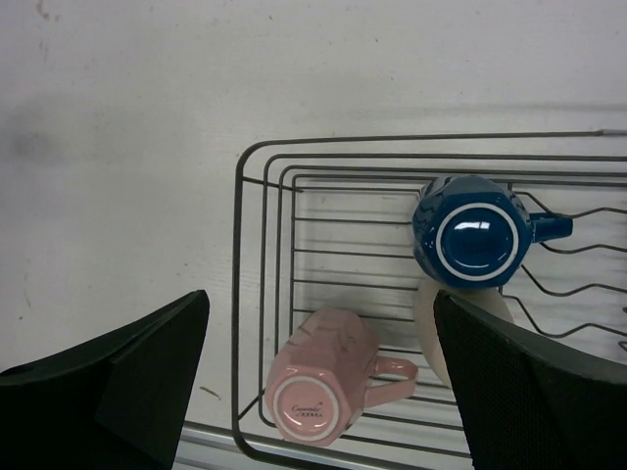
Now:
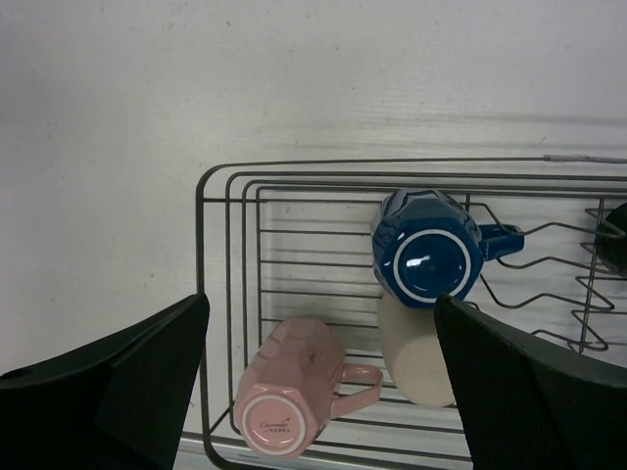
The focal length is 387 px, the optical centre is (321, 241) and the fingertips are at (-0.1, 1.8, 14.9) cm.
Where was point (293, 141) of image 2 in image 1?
[330, 131]
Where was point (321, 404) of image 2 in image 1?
[355, 391]
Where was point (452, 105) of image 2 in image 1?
[493, 94]
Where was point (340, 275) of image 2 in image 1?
[375, 267]
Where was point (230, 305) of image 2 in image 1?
[263, 296]
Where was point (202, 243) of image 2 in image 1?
[239, 226]
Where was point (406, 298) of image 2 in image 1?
[449, 276]
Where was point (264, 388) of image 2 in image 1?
[296, 369]
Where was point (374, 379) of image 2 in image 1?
[409, 374]
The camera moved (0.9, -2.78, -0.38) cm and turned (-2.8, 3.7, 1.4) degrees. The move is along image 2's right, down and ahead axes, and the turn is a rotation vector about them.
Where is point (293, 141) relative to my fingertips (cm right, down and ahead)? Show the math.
Same point in image 1: (330, 131)
Lens distortion: small
Corrected for the turn = (330, 131) rotated by (2.8, -3.7, -1.4) degrees = (302, 110)
Shift in y = 110 - 141 = -31 px
Pixels from centre = 110 - 241 = -131 px
Depth = (focal length * move down - pixels from centre * move ahead) / shift = (387 * (-2.78) - (-131) * (-0.38)) / (-31) = (-1075.86 - 49.78) / (-31) = -1125.64 / (-31) = 36.3 cm
Right of the camera = (x - centre x) * depth / focal length = (293 - 321) * 36.3 / 387 = -2.6 cm
Down from the camera = (y - centre y) * depth / focal length = (141 - 241) * 36.3 / 387 = -9.4 cm
From the fingertips = (right, down, depth) - fingertips = (-2.6, -9.4, 36.3) - (-0.1, 1.8, 14.9) = (-2.5, -11.2, 21.4) cm
Is that point where the fingertips would close? no
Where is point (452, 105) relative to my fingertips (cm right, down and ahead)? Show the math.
Same point in image 1: (493, 94)
Lens distortion: small
Corrected for the turn = (493, 94) rotated by (2.8, -3.7, -1.4) degrees = (463, 72)
Shift in y = 72 - 105 = -33 px
Pixels from centre = 72 - 241 = -169 px
Depth = (focal length * move down - pixels from centre * move ahead) / shift = (387 * (-2.78) - (-169) * (-0.38)) / (-33) = (-1075.86 - 64.22) / (-33) = -1140.08 / (-33) = 34.5 cm
Right of the camera = (x - centre x) * depth / focal length = (452 - 321) * 34.5 / 387 = 11.7 cm
Down from the camera = (y - centre y) * depth / focal length = (105 - 241) * 34.5 / 387 = -12.1 cm
From the fingertips = (right, down, depth) - fingertips = (11.7, -12.1, 34.5) - (-0.1, 1.8, 14.9) = (11.8, -13.9, 19.6) cm
Is that point where the fingertips would close? no
